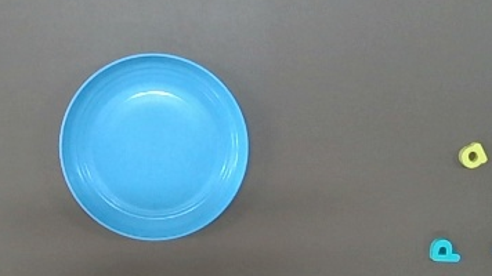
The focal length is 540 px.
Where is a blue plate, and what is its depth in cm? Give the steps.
Pixel: (154, 133)
Edges: (60, 146), (248, 146)
Apparent span = 248 - 60 = 188 px
True span: about 19.6 cm
Depth = focal length * true span / apparent span = 540 * 19.6 / 188 = 56.3 cm
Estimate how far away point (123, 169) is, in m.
0.579
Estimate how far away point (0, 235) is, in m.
0.599
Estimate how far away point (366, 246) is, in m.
0.596
